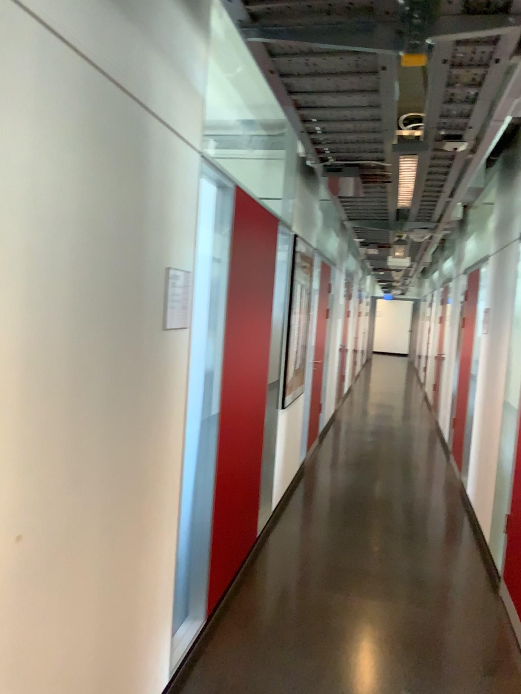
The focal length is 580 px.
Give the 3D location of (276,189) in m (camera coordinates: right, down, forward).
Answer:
(0.12, -1.04, 4.00)

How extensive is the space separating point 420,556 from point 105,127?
3356mm

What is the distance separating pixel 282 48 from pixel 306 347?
134 inches

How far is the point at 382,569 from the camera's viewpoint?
3.56 m

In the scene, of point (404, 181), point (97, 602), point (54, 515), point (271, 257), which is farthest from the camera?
point (271, 257)

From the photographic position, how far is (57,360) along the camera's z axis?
4.40ft

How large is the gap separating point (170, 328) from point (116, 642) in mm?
1011

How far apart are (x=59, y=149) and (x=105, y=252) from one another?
0.31 metres

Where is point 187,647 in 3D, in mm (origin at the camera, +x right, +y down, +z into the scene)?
(-314, 1344, 2516)

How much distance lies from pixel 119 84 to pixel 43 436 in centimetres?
92

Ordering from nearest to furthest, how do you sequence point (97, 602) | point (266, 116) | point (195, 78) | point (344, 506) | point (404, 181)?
point (97, 602)
point (195, 78)
point (404, 181)
point (266, 116)
point (344, 506)

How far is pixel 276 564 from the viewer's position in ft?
11.7

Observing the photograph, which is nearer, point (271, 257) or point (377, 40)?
point (377, 40)

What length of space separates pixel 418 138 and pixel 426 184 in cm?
93

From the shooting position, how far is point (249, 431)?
3307 millimetres

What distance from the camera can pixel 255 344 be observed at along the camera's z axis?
3320 millimetres

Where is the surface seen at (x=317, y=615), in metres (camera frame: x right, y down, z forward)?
(0.30, 1.42, 2.98)

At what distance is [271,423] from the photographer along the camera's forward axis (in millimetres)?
3852

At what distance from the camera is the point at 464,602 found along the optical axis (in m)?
3.25

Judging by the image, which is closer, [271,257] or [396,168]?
[396,168]

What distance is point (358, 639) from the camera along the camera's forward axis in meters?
2.79

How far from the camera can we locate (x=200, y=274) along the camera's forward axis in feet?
7.97

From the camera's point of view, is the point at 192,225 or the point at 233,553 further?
the point at 233,553
